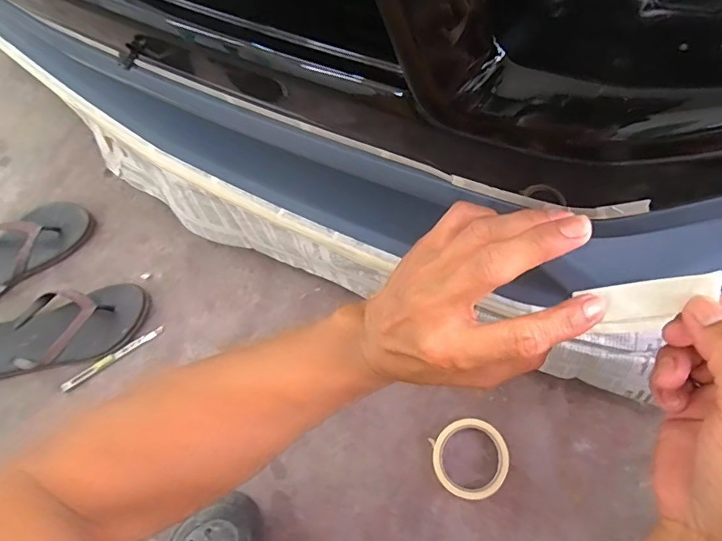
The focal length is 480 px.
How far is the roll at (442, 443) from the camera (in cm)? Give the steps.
Edge pixels: (468, 417), (468, 500)
Physical size ≈ 10.8 cm
Size in the image = 500 - 417 = 83 px
Depth = focal length · physical size / size in the image = 480 · 10.8 / 83 = 62.5 cm
